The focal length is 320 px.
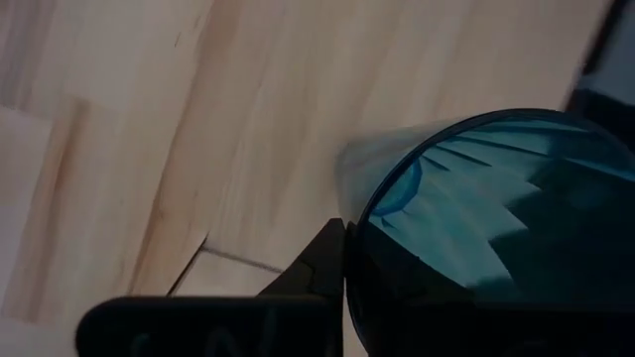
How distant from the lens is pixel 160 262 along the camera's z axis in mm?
289

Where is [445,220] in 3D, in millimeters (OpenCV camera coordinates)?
(56, 17, 142)

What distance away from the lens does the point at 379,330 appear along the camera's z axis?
0.072 meters

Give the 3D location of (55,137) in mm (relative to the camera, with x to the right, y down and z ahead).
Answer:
(-217, -36, 260)

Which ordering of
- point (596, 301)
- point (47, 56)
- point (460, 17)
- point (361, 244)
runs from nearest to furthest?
point (361, 244) → point (596, 301) → point (47, 56) → point (460, 17)

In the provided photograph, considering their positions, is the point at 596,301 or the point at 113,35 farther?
the point at 113,35

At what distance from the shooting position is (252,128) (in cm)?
25.7

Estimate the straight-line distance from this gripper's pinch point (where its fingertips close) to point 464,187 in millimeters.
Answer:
63

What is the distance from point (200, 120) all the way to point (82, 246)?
0.495 ft

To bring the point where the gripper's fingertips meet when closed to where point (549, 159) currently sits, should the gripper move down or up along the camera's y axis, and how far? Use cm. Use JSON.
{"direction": "up", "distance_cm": 2.8}

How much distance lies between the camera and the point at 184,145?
277 millimetres

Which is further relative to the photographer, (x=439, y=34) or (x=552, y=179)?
(x=439, y=34)

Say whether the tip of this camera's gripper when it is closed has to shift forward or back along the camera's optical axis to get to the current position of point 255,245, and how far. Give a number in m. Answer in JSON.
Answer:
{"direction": "forward", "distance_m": 0.150}

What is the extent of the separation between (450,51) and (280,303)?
0.315 m

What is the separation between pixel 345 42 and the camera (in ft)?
0.899

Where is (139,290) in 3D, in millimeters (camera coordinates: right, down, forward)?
(-164, 99, 290)

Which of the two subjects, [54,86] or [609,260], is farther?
[54,86]

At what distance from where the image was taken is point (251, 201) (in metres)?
0.256

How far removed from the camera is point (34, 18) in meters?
0.245

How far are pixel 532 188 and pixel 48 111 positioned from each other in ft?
1.103

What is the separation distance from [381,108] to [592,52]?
0.733 feet

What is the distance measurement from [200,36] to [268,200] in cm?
14.8

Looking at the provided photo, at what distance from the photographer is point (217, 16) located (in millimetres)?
264

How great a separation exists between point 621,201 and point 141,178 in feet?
1.009

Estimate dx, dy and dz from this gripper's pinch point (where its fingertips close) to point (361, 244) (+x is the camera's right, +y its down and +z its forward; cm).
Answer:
(0.1, -0.2, -2.4)

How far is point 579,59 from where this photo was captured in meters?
0.312

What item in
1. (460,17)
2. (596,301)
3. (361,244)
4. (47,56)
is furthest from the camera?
(460,17)
